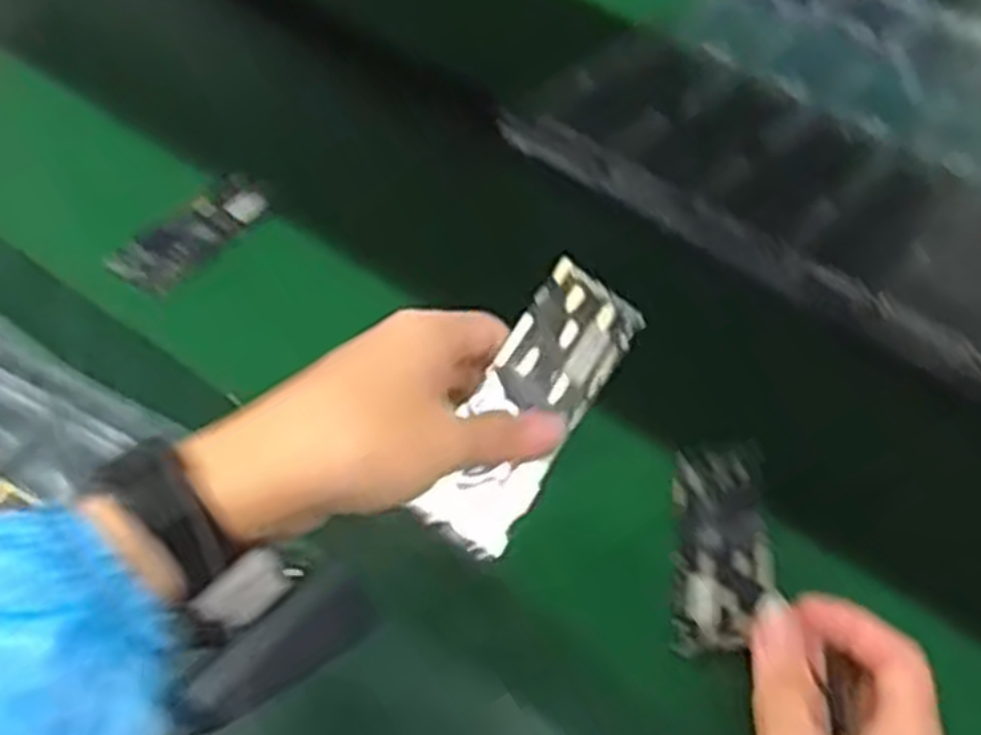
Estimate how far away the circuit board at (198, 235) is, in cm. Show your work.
Opposite edges: (121, 280), (264, 190)
Actual span ≈ 10.6 cm
Span in pixels = √((264 - 121)² + (280 - 190)²) = 169 px
Focal length ≈ 1050 px
Depth = focal length · actual span / span in pixels = 1050 · 10.6 / 169 = 65.9 cm
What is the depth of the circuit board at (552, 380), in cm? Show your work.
Opposite edges: (602, 285), (445, 538)
Actual span ≈ 12.5 cm
Span in pixels = √((602 - 445)² + (538 - 285)²) = 298 px
Depth = focal length · actual span / span in pixels = 1050 · 12.5 / 298 = 44.0 cm
